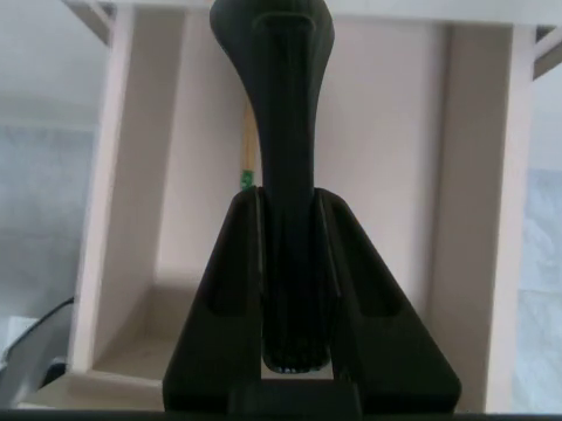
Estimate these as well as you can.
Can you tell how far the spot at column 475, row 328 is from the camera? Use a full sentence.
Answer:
The camera sees the spot at column 475, row 328 at a depth of 343 millimeters.
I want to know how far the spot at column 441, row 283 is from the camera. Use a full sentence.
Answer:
The estimated depth of the spot at column 441, row 283 from the camera is 419 millimeters.
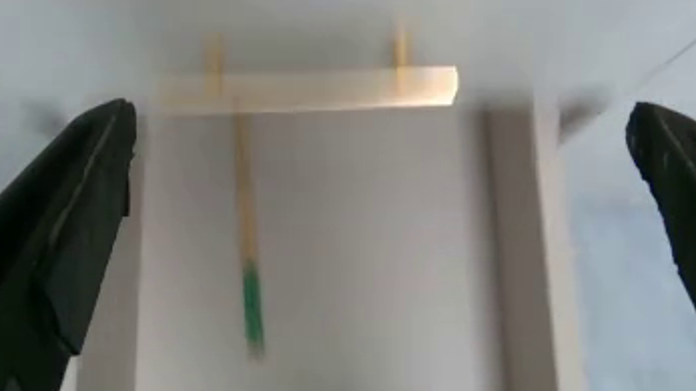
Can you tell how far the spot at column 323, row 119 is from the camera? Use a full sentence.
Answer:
The camera sees the spot at column 323, row 119 at a depth of 620 millimeters.
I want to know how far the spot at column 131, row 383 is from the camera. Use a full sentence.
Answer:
The estimated depth of the spot at column 131, row 383 from the camera is 572 millimeters.
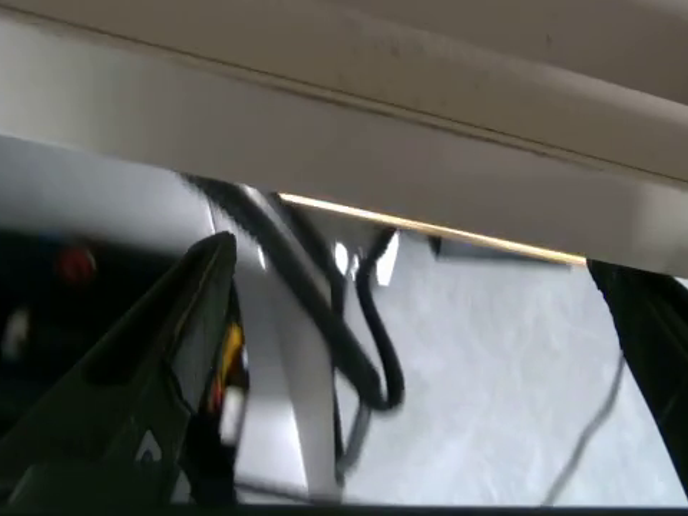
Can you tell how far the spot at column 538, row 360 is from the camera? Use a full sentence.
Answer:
The camera sees the spot at column 538, row 360 at a depth of 809 millimeters.
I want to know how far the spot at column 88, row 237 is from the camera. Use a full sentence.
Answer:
The estimated depth of the spot at column 88, row 237 from the camera is 412 millimeters.
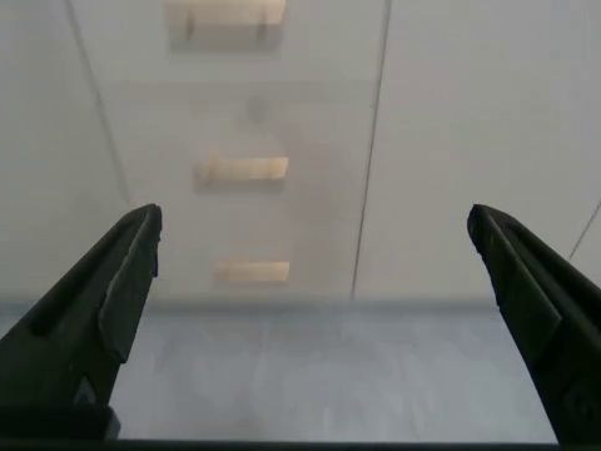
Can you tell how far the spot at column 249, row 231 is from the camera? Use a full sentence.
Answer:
The camera sees the spot at column 249, row 231 at a depth of 743 millimeters.
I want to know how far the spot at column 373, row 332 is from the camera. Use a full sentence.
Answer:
The estimated depth of the spot at column 373, row 332 from the camera is 915 millimeters.
